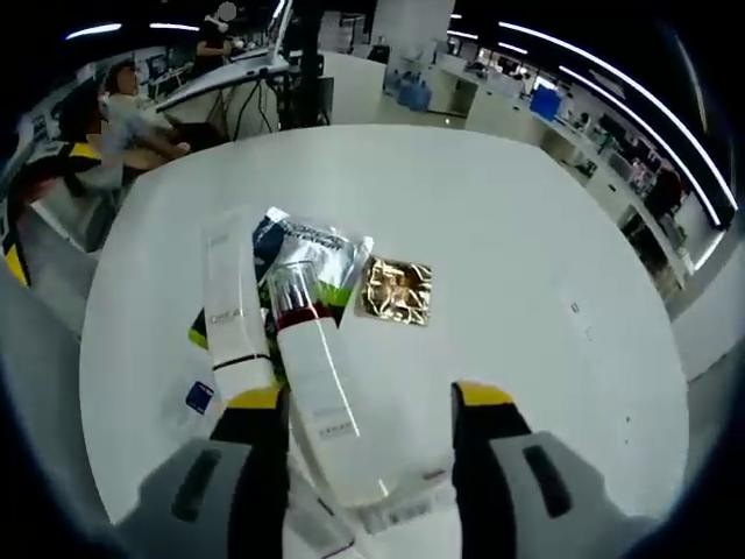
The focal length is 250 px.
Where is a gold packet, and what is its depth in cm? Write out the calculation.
Location: (394, 294)
Opposite edges: (362, 285), (429, 296)
Size in the image = √((429 − 362)² + (296 − 285)²) = 68 px
Physical size ≈ 6.0 cm
Distance from the camera = focal length × physical size ÷ size in the image = 250 × 6.0 ÷ 68 = 22.1 cm
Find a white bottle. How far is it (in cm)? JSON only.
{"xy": [350, 453], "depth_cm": 10.7}
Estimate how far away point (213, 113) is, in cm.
115.3
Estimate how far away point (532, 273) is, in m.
0.26
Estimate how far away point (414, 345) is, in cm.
18.8
